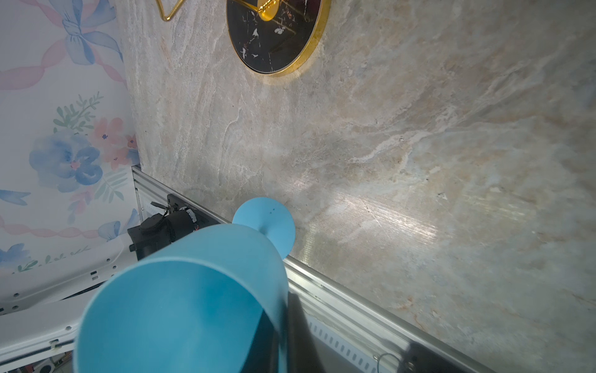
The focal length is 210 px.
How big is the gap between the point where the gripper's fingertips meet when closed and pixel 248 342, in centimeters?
4.1

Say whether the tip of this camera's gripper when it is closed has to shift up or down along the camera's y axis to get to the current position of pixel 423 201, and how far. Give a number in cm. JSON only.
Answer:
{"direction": "up", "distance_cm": 3.4}

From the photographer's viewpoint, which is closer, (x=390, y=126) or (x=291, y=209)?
(x=390, y=126)

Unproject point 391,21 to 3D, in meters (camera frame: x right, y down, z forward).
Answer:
(0.116, -0.163, 0.220)

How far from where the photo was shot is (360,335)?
0.350 meters

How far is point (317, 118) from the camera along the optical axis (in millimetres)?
294

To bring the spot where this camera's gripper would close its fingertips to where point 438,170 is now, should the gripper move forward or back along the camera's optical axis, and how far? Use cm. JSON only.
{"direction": "forward", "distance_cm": 13.8}

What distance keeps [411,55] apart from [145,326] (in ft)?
0.994

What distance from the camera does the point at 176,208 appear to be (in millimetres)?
550

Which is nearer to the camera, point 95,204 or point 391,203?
point 391,203

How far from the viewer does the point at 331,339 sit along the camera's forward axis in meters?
0.389

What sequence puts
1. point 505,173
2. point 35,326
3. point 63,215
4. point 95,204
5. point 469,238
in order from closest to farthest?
point 505,173 → point 469,238 → point 35,326 → point 63,215 → point 95,204

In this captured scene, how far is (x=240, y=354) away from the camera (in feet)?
0.371

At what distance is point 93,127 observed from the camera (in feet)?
1.879

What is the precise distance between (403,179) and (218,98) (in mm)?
330

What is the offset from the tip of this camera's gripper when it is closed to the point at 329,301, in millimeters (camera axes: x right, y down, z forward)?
(86, 140, 274)

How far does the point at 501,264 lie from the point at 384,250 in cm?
11.5

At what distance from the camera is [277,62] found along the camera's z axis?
0.282m

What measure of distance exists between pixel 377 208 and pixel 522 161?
0.138m

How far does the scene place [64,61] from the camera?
49.2 cm

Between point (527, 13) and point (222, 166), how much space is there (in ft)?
1.407

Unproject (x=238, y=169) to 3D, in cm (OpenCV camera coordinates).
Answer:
(-8.5, -3.1, 40.8)

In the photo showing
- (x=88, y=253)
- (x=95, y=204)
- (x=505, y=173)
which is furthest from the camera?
(x=95, y=204)

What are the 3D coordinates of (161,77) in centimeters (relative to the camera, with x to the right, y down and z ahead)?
(-26.9, -22.8, 46.8)

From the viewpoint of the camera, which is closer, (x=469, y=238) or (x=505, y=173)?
(x=505, y=173)

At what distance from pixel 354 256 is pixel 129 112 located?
2.368 feet

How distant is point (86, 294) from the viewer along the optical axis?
0.303 meters
